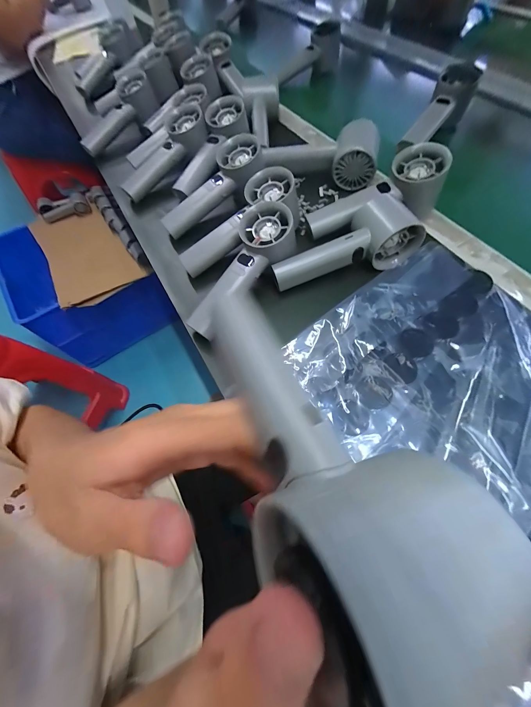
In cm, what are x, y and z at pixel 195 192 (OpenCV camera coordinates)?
(-9.2, -21.1, 35.0)

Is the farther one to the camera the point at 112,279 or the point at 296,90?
the point at 112,279

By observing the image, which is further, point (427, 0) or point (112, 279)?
point (112, 279)

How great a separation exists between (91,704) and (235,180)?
52.4cm

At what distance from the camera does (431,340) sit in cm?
24.8

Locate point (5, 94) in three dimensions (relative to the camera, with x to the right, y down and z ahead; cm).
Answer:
(-78.9, -78.7, 81.2)

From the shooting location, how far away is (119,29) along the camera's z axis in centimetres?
58.4

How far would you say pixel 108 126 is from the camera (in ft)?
1.59

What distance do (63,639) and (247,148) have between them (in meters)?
0.50

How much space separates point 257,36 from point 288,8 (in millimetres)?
125

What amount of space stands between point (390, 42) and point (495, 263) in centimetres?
96.8

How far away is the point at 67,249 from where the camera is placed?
109.1 centimetres

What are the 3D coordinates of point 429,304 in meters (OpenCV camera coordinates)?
(0.160, -0.048, 0.261)

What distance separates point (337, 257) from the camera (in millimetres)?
288

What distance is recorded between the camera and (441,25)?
0.65 meters

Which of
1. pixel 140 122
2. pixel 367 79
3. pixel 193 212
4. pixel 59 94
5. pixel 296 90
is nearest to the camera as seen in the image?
pixel 193 212

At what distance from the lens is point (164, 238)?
366 millimetres

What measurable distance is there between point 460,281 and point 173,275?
12.56 inches

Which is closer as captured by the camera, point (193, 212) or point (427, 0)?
point (193, 212)

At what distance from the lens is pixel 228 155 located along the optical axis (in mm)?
346

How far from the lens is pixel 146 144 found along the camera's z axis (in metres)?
0.42

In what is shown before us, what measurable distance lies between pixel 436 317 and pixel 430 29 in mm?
902

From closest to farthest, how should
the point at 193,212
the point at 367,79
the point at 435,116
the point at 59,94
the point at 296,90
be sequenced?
the point at 193,212 < the point at 435,116 < the point at 296,90 < the point at 59,94 < the point at 367,79
